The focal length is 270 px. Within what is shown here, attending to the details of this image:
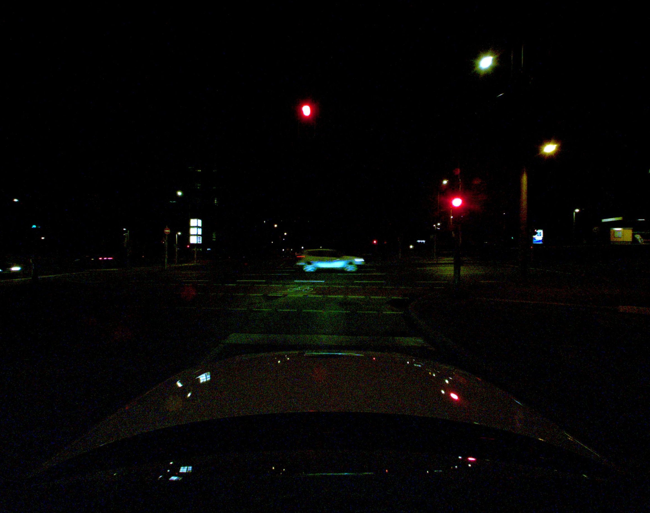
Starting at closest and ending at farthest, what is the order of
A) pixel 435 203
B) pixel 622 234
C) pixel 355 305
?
pixel 355 305 < pixel 622 234 < pixel 435 203

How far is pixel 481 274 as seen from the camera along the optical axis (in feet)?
52.0

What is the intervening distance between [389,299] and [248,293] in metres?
4.81

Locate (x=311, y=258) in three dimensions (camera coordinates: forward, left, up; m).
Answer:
(17.98, 0.93, -0.14)

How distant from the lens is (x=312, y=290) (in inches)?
408

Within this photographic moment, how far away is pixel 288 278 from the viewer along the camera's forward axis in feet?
47.1

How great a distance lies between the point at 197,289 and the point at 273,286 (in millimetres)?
3007

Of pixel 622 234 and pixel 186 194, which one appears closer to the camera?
pixel 622 234

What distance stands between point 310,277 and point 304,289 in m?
4.42

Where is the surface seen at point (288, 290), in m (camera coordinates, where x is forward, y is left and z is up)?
(10.38, 1.41, -1.29)

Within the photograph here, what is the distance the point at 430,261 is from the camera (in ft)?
88.1

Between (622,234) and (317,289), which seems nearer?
(317,289)

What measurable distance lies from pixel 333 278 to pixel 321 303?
687 cm

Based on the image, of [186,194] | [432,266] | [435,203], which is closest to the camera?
[432,266]

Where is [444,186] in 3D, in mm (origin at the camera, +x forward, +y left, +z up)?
(49234, -21549, 12515)

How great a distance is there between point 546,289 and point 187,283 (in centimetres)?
1432

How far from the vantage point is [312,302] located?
8075 mm

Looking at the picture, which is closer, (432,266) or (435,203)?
(432,266)

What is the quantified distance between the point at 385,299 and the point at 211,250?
2043 inches

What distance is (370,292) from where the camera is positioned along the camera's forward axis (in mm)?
9983

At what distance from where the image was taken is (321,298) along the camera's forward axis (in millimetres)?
8611

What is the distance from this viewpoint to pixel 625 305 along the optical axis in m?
6.63

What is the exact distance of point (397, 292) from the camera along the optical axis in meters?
10.1
